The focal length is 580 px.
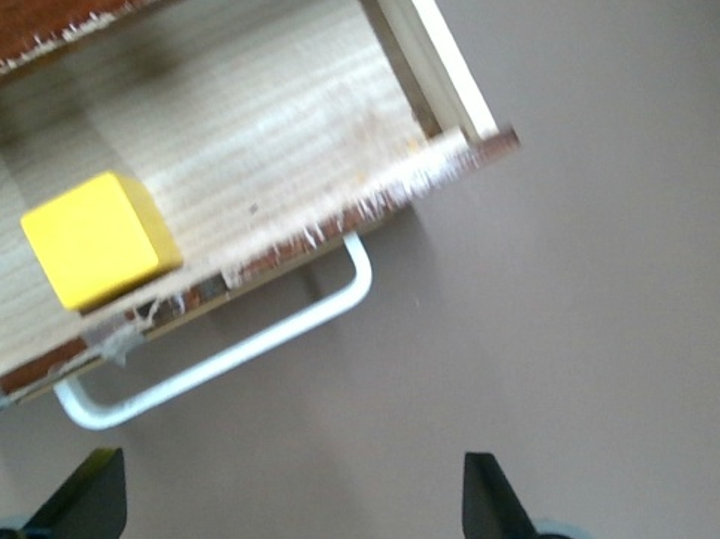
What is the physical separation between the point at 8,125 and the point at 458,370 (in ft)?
1.11

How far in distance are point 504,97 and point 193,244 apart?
0.27 metres

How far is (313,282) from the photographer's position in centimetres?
43.8

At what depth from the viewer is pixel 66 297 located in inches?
10.22

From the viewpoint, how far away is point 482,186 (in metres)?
0.45

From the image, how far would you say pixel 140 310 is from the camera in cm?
25.6

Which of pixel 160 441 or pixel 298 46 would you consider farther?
pixel 160 441

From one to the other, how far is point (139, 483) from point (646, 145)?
1.532ft

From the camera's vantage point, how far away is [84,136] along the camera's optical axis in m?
0.31

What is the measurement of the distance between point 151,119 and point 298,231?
11.6 centimetres

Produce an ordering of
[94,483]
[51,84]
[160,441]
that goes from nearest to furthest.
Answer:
[94,483] → [51,84] → [160,441]

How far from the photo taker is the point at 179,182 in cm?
30.9

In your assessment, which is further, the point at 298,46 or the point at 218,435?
the point at 218,435

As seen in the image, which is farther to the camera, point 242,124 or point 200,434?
point 200,434

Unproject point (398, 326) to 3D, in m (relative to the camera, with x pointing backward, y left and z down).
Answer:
(-0.441, -0.029, 0.043)

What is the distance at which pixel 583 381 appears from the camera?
44.8 centimetres

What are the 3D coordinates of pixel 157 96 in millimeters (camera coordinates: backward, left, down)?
(-308, 111, -95)

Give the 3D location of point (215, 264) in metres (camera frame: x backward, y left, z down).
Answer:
(-0.267, 0.068, -0.003)

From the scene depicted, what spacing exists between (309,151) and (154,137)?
0.278ft

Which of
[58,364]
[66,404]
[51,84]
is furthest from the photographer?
[51,84]

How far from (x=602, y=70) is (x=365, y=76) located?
0.23 metres

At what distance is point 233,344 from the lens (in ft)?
1.43

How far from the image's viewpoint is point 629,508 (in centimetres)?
45.0
